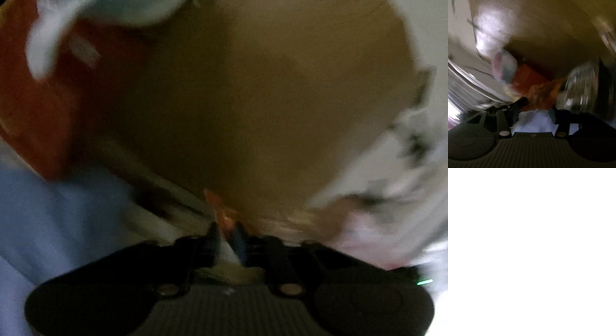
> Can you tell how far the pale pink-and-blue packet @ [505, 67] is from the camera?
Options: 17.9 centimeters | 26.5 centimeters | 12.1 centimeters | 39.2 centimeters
39.2 centimeters
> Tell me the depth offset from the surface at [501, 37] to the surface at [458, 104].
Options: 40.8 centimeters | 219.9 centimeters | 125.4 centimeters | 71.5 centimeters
125.4 centimeters
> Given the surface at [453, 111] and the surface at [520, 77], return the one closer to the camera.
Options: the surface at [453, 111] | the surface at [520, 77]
the surface at [520, 77]
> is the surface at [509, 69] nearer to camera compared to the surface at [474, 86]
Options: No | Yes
Yes
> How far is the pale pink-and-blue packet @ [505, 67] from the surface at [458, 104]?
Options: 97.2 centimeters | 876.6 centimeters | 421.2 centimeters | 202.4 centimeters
202.4 centimeters
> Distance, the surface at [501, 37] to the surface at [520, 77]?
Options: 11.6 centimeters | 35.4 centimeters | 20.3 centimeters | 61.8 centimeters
20.3 centimeters
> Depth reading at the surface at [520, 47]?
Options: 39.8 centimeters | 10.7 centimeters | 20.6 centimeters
39.8 centimeters
